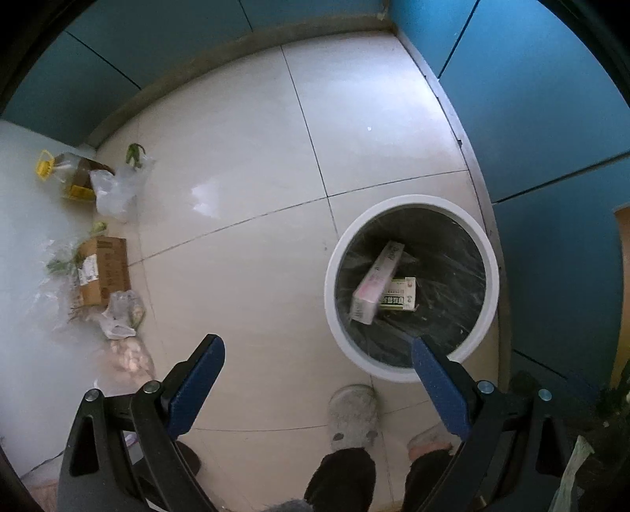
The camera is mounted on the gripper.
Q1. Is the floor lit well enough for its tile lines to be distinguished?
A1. Yes, the floor is well lit and the lines between the tiles are clearly visible.

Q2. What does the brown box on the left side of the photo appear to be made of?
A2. Cardboard

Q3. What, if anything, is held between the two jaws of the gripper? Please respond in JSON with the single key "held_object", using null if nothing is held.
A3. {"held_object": null}

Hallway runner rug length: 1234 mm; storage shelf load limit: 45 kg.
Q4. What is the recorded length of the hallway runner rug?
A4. The recorded length of the hallway runner rug is 1234 mm.

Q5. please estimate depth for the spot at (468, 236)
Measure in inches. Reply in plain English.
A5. Close to 12.9 inches.

